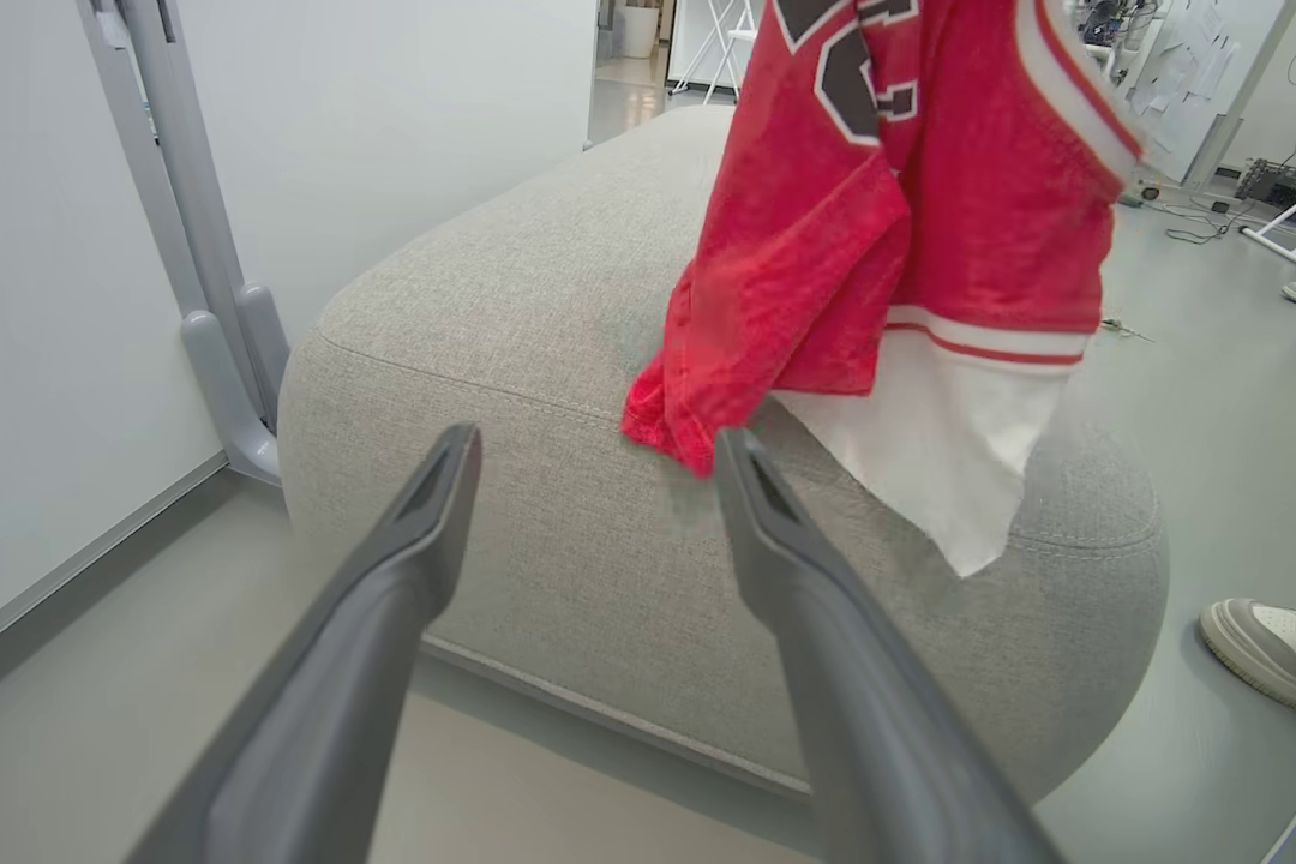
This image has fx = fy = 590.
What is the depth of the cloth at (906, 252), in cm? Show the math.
Actual size ≈ 14.6 cm
Endpoints: (715, 184), (1098, 321)
Size in pixels = √((1098 - 715)² + (321 - 184)²) = 407 px
Depth = focal length · actual size / size in pixels = 590 · 14.6 / 407 = 21.2 cm
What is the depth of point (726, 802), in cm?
44.3
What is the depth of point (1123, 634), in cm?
27.1
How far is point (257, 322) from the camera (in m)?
0.64
